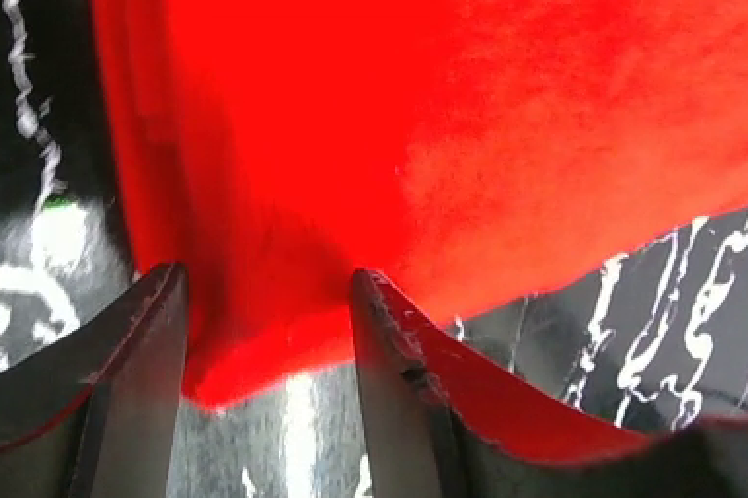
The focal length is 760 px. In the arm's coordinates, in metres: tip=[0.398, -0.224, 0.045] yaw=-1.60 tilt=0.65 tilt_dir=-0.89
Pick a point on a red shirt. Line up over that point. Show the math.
Red shirt: at (470, 6)
Where the gripper would land: (255, 273)
Offset right in the image ≈ 0.055 m
Offset up in the image ≈ 0.048 m
Image right, in the arm's axes = (cos(yaw), sin(yaw)) = (cos(-1.60), sin(-1.60)) = (-0.029, -1.000)
Image up, in the arm's axes = (-sin(yaw), cos(yaw)) = (1.000, -0.029)
Move = offset right · image right + offset up · image up = 0.055 · (-0.029, -1.000) + 0.048 · (1.000, -0.029) = (0.046, -0.056) m
New position = tip + move = (0.398, -0.224) + (0.046, -0.056) = (0.444, -0.280) m
Length of the move = √(0.046² + (-0.056)²) = 0.072 m
Lined up to begin with (within 0.02 m)? 0.072 ≥ 0.02, so no
